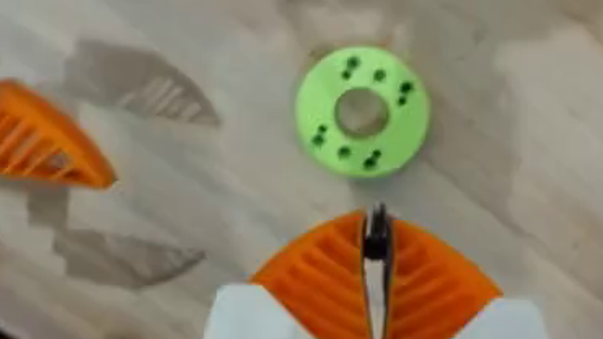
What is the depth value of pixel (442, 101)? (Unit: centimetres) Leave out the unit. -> 40.6
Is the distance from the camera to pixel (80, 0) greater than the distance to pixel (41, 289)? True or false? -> false
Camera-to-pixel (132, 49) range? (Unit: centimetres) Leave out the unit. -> 42.0
